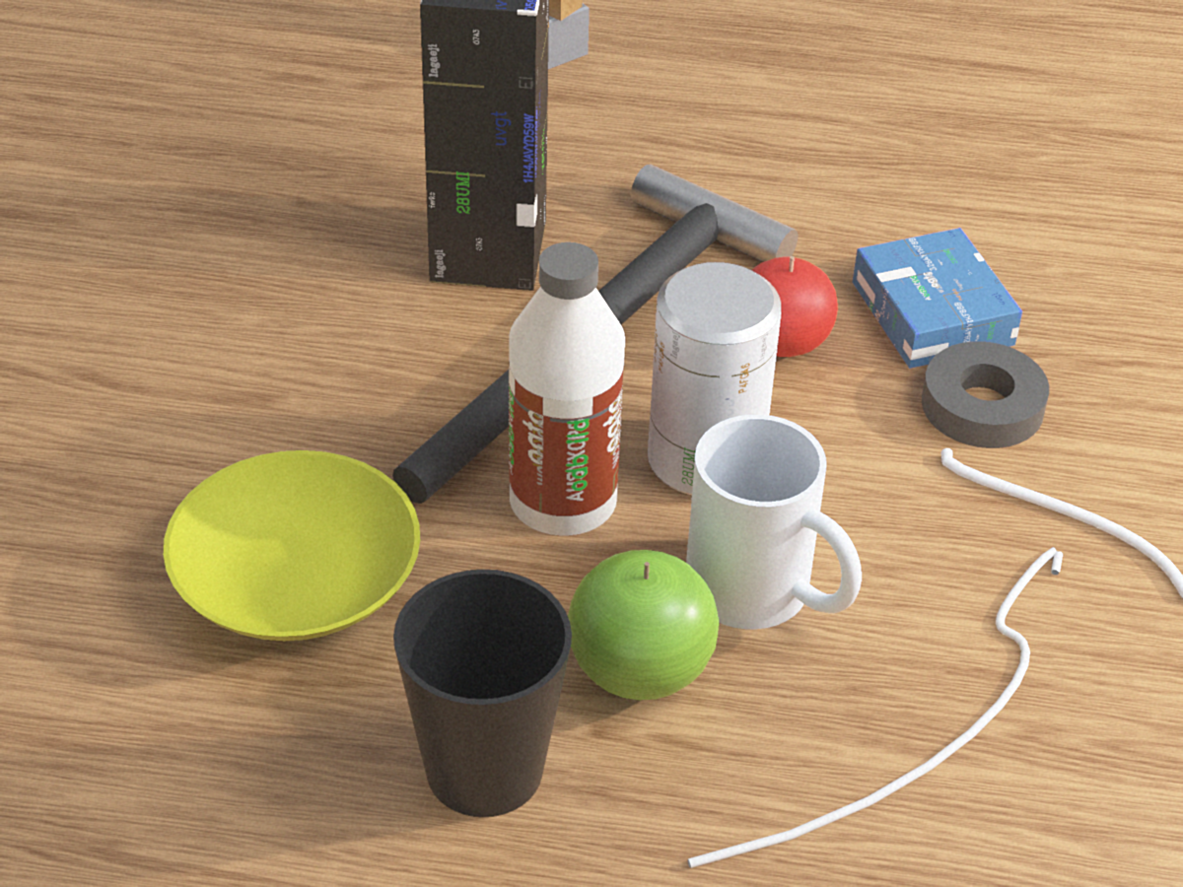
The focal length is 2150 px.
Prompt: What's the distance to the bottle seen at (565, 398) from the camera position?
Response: 1108 mm

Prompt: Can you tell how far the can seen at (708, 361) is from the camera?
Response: 1128 mm

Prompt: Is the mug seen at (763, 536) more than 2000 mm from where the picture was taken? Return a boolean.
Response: False

